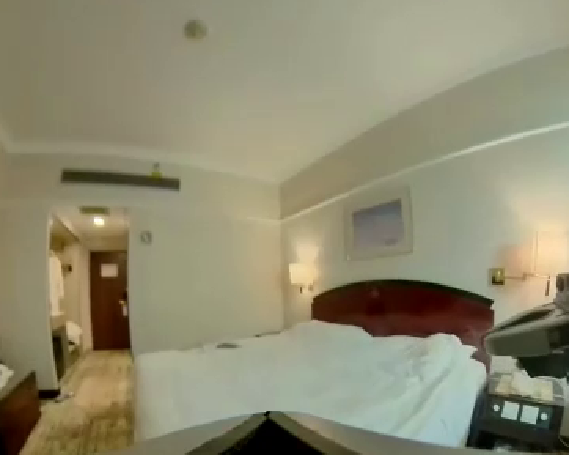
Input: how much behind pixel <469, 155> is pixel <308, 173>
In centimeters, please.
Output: 176 centimetres
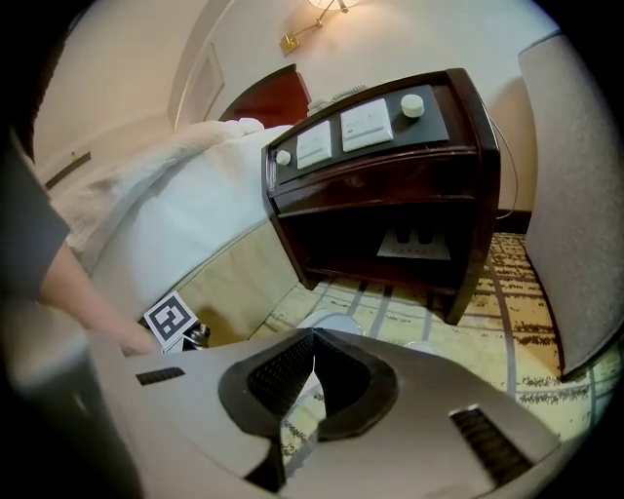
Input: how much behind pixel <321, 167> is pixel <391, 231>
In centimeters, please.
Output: 20 centimetres
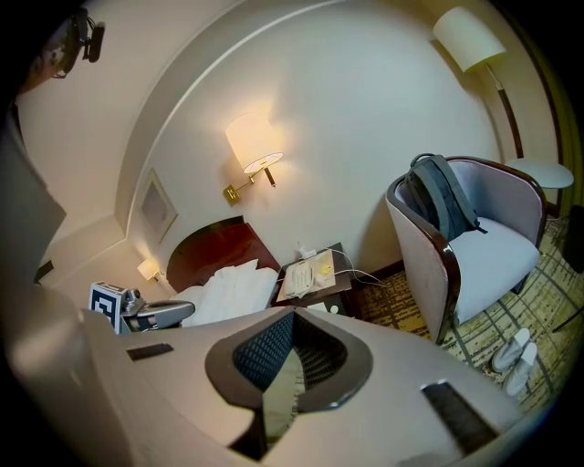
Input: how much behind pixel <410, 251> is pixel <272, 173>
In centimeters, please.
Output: 31 centimetres
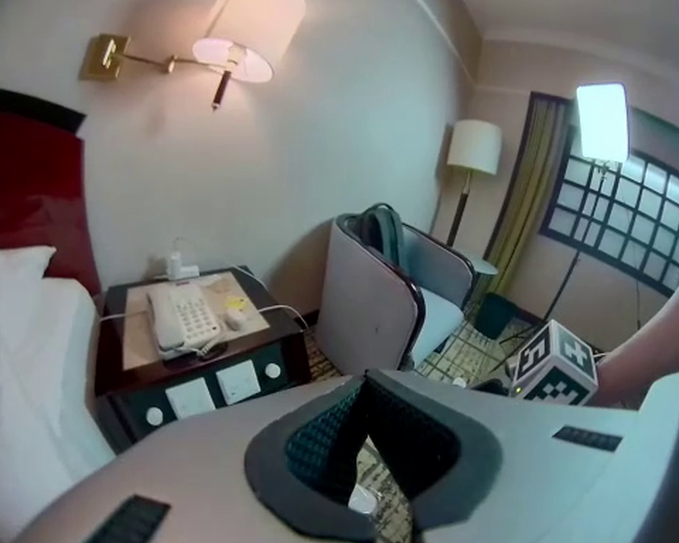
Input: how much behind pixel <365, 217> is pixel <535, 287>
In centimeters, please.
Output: 71 centimetres
